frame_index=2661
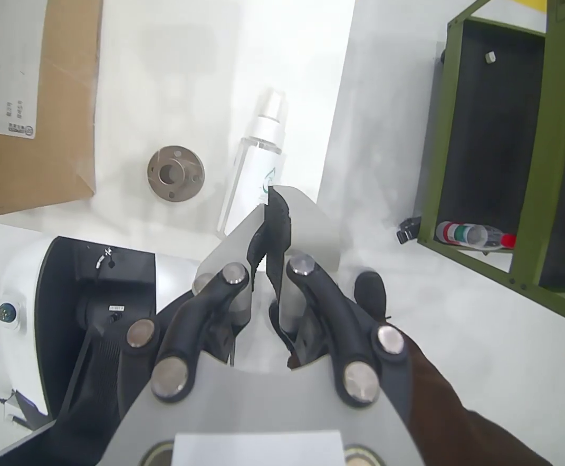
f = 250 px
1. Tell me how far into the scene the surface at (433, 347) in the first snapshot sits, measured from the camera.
101.5 cm.
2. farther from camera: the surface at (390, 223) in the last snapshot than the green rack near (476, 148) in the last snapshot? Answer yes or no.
Yes.
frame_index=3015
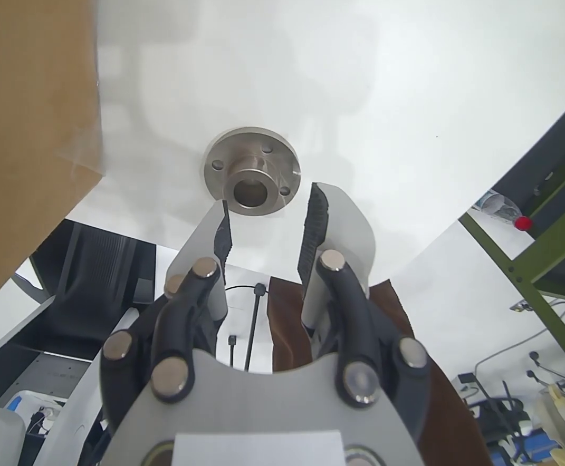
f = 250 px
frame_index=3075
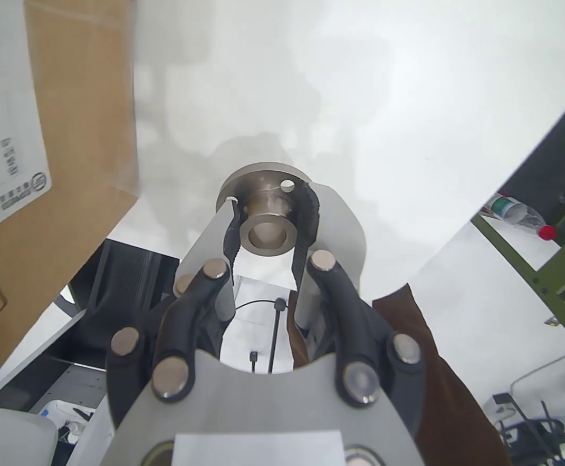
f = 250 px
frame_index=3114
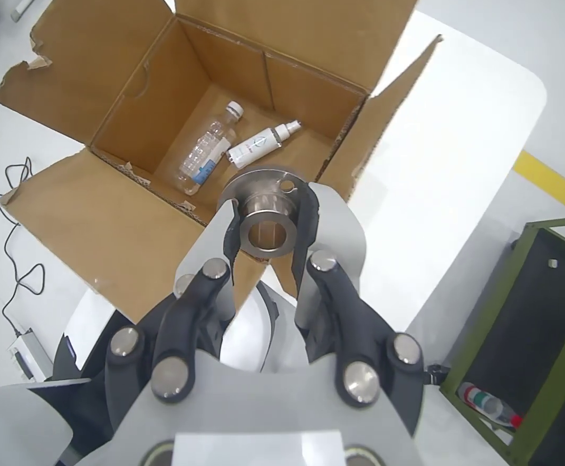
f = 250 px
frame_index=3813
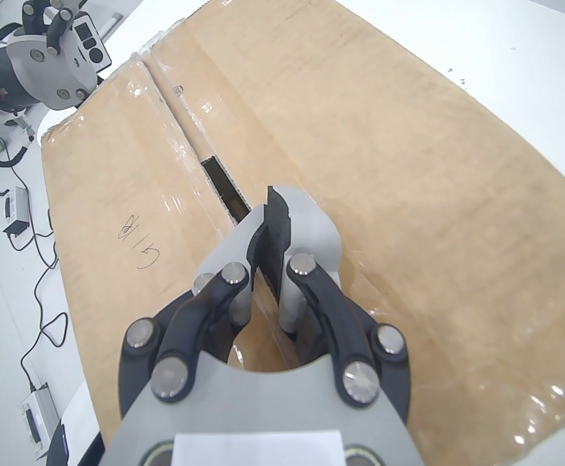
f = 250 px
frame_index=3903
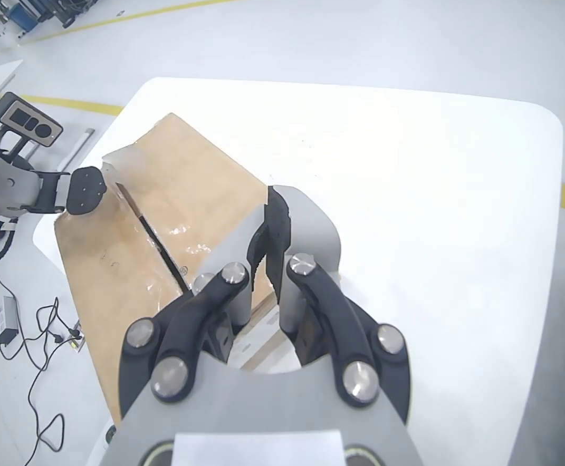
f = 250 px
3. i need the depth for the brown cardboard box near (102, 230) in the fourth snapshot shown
26.5 cm.
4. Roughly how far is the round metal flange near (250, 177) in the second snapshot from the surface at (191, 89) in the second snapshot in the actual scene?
5.4 cm.
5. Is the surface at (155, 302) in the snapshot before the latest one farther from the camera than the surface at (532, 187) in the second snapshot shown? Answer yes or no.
No.
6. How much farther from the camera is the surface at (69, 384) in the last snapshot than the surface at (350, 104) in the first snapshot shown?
30.4 cm.
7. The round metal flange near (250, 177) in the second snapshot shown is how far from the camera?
12.8 cm.
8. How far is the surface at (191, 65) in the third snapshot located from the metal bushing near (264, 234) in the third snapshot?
10.0 cm.
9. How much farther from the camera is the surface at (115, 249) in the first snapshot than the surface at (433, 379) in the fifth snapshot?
54.3 cm.
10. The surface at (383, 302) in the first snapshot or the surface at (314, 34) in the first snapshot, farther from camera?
The surface at (383, 302) in the first snapshot.
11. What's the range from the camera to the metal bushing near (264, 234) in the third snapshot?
13.5 cm.
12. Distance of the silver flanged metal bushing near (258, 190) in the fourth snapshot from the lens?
12.9 cm.
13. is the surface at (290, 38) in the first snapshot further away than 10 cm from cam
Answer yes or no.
Yes.
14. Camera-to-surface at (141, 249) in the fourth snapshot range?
26.6 cm.
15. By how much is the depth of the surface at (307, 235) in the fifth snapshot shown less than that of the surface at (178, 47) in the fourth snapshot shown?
25.9 cm.
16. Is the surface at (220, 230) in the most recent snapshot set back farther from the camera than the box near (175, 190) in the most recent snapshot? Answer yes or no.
No.
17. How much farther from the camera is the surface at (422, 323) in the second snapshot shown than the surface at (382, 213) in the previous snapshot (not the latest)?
140.9 cm.
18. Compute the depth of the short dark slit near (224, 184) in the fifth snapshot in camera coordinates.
13.0 cm.
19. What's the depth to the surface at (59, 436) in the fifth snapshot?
61.8 cm.
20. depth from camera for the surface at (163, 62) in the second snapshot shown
10.9 cm.
